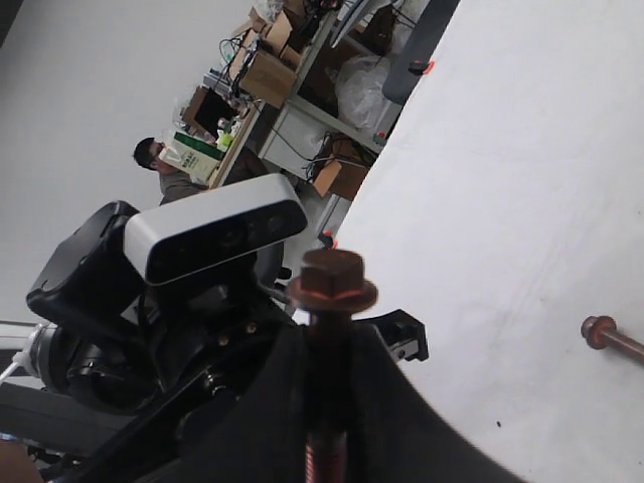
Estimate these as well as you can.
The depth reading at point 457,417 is 14 inches.
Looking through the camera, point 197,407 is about 6 inches away.
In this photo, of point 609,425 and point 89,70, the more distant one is point 89,70.
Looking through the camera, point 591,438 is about 10 inches away.
